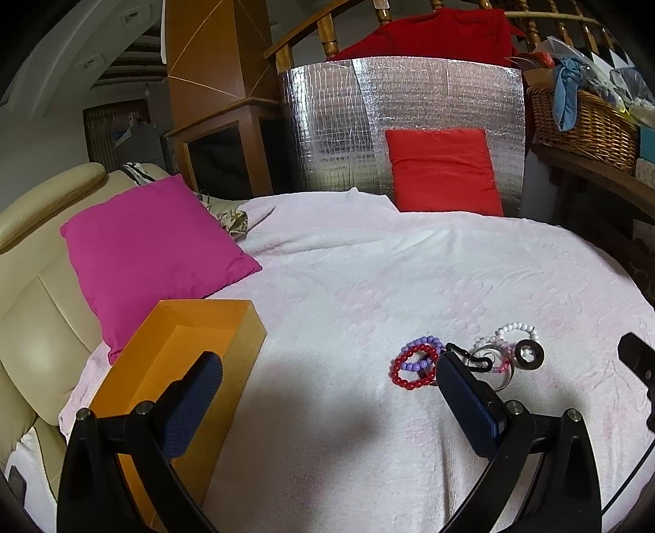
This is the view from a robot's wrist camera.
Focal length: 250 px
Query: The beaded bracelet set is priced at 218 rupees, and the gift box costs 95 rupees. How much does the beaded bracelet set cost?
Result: 218 rupees
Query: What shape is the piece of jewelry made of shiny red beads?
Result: It is a round loop.
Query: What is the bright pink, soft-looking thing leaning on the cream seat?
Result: A pillow
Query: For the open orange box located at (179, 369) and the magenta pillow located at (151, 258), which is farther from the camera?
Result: Of the open orange box located at (179, 369) and the magenta pillow located at (151, 258), the more distant from the viewpoint is the magenta pillow.
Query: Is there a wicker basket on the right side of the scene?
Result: Yes, a wicker basket sits on the right.
